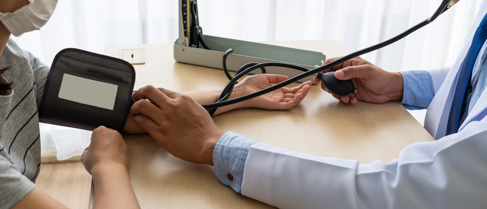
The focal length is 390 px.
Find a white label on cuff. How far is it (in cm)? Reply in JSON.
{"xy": [88, 91], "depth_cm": 63.4}
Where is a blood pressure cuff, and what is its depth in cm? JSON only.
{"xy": [87, 91], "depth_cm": 63.4}
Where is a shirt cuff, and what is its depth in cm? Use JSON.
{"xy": [231, 158], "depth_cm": 57.7}
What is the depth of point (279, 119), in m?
0.73
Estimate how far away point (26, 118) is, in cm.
62.0
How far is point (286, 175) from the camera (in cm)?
55.0
